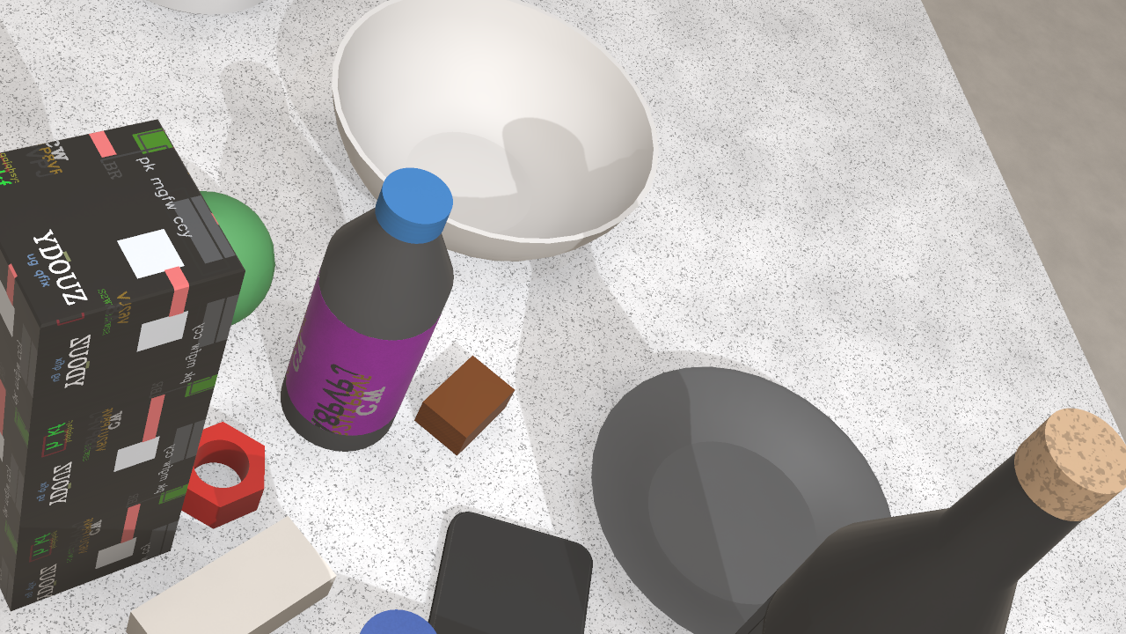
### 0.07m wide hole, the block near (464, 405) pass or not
Yes

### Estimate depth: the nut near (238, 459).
About 0.695m

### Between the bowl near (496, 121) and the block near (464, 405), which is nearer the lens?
The block

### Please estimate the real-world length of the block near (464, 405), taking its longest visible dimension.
About 0.045m

